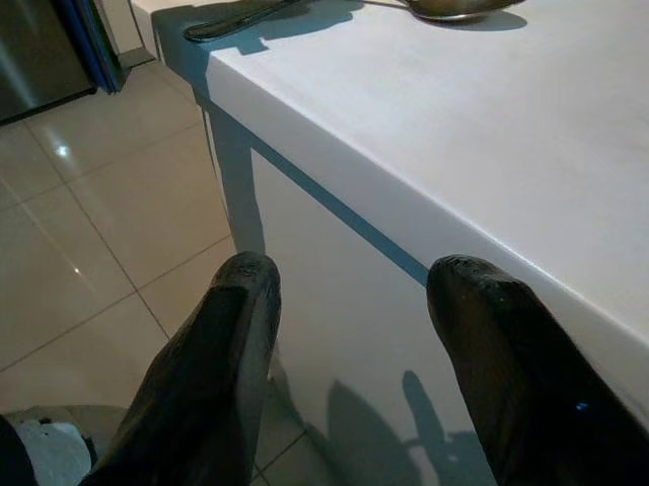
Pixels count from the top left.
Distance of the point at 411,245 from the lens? 6.9 inches.
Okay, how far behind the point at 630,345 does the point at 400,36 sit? 5.0 inches.
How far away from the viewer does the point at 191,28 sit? 9.9 inches.
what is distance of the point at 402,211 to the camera 6.7 inches.
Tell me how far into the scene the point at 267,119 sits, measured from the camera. 8.9 inches.
